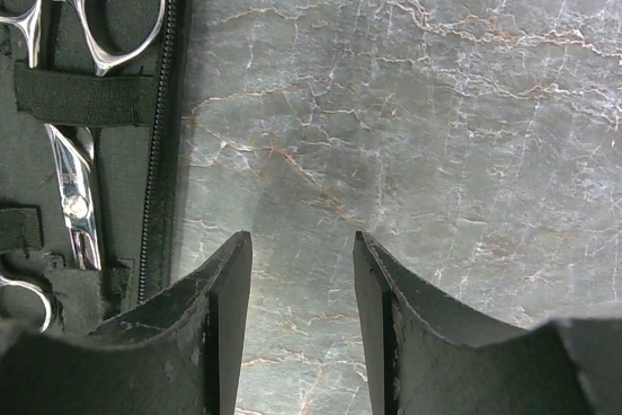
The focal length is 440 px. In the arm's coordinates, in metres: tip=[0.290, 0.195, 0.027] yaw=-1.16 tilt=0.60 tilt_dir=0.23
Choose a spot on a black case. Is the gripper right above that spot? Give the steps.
Black case: at (136, 152)
Where the gripper would land: (297, 225)
Error right in the picture: about -0.054 m
Error up in the picture: about 0.030 m
Picture right, in the arm's axes = (cos(yaw), sin(yaw)) = (cos(-1.16), sin(-1.16)) = (0.399, -0.917)
Picture up, in the arm's axes = (-sin(yaw), cos(yaw)) = (0.917, 0.399)
Move = error right * picture right + error up * picture up = -0.054 * (0.399, -0.917) + 0.030 * (0.917, 0.399) = (0.006, 0.061) m
New position = tip + move = (0.290, 0.195) + (0.006, 0.061) = (0.296, 0.256) m
Distance to move = sqrt(0.006^2 + 0.061^2) = 0.061 m
Lined up (within 0.02 m)? 0.061 >= 0.02, so no
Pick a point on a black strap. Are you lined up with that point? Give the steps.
Black strap: at (56, 97)
Where the gripper would land: (297, 225)
Error right in the picture: about -0.073 m
Error up in the picture: about 0.049 m
Picture right, in the arm's axes = (cos(yaw), sin(yaw)) = (cos(-1.16), sin(-1.16)) = (0.399, -0.917)
Picture up, in the arm's axes = (-sin(yaw), cos(yaw)) = (0.917, 0.399)
Move = error right * picture right + error up * picture up = -0.073 * (0.399, -0.917) + 0.049 * (0.917, 0.399) = (0.016, 0.086) m
New position = tip + move = (0.290, 0.195) + (0.016, 0.086) = (0.306, 0.281) m
Distance to move = sqrt(0.016^2 + 0.086^2) = 0.087 m
Lined up (within 0.02 m)? 0.087 >= 0.02, so no
